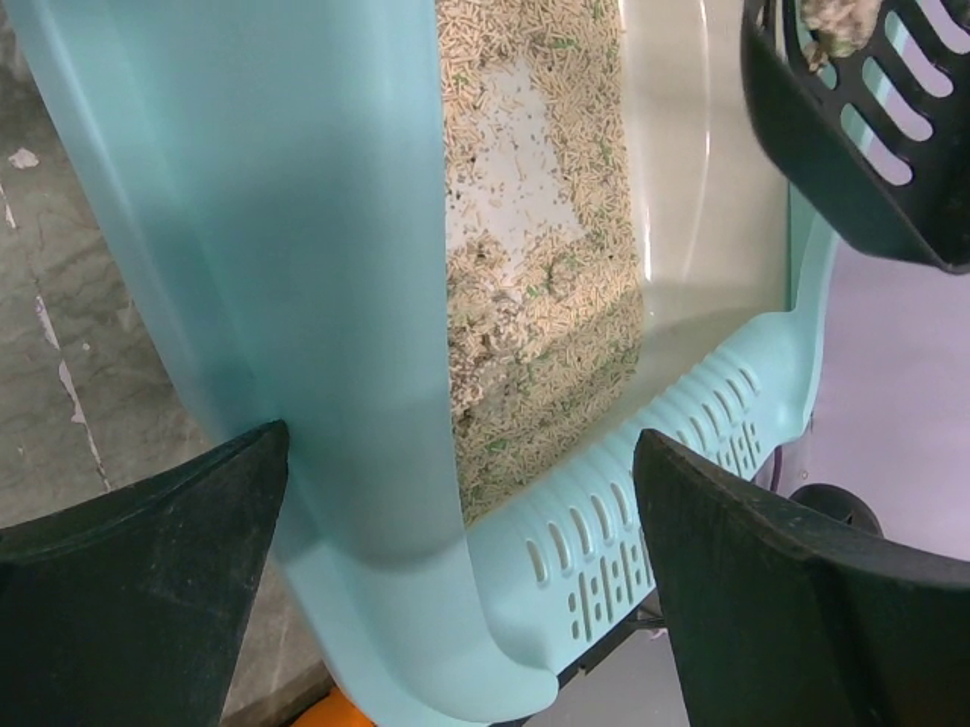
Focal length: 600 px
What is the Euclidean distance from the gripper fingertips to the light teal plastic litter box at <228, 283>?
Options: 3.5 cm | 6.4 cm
6.4 cm
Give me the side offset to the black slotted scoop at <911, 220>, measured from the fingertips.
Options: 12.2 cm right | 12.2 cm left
12.2 cm right
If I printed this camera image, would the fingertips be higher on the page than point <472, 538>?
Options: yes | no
yes
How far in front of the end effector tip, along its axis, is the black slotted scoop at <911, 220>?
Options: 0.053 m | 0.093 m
0.053 m
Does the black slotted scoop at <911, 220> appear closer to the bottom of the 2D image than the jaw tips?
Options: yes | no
no
